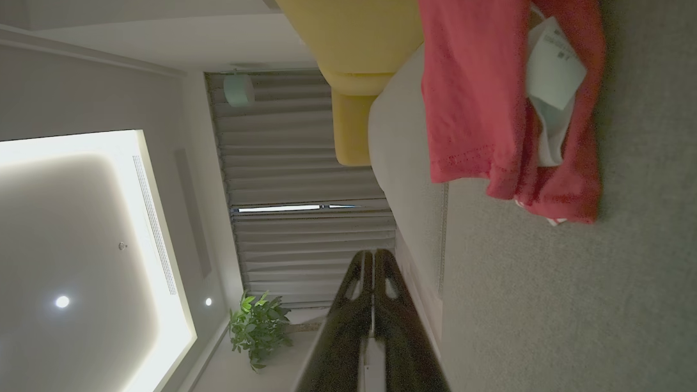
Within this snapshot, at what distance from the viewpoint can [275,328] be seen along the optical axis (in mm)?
3380

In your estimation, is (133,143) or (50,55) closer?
(50,55)

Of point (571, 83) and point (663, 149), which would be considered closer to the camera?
point (663, 149)

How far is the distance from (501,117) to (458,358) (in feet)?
0.910

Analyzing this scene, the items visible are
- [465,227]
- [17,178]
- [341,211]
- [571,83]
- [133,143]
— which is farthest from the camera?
[341,211]

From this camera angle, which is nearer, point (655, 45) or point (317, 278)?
point (655, 45)

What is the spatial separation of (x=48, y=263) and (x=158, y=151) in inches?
53.02

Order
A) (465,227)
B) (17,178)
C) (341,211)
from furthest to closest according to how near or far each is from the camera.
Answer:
(341,211), (17,178), (465,227)

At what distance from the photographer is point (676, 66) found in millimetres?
106

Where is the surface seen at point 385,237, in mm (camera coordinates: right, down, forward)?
(464, 524, 3915)

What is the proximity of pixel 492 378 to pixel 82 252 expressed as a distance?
2.986m

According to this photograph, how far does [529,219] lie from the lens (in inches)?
7.56

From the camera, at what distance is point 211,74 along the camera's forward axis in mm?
3581

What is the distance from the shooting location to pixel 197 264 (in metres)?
3.648

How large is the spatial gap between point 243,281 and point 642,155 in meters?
4.404

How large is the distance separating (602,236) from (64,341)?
3.031 m

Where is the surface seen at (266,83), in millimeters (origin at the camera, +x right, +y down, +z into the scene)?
(-858, -1183, 3570)

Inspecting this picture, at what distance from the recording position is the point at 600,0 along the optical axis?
0.141 metres

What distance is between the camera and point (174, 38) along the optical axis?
2.086 metres

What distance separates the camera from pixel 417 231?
681 millimetres

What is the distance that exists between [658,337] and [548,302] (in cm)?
6.4

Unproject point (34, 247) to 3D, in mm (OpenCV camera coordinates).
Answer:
(-1976, 323, 2007)

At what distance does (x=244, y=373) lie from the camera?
311.2cm
